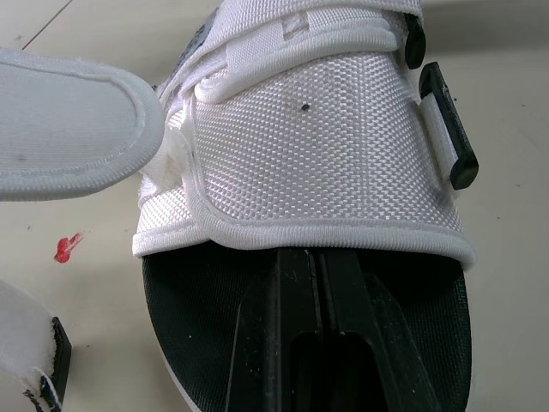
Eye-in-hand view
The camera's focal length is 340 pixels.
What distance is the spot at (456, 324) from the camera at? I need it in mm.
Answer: 87 millimetres
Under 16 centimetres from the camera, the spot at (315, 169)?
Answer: Yes
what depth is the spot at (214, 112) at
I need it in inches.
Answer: 3.9 inches
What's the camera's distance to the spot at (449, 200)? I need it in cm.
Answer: 8.9 centimetres
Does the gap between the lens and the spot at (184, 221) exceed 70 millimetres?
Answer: Yes
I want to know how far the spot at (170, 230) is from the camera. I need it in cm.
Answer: 9.5 centimetres
